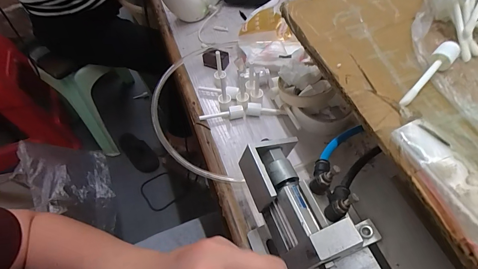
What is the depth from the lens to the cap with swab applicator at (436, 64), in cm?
25.1
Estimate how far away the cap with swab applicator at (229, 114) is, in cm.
42.1
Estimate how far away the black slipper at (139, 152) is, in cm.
121.2
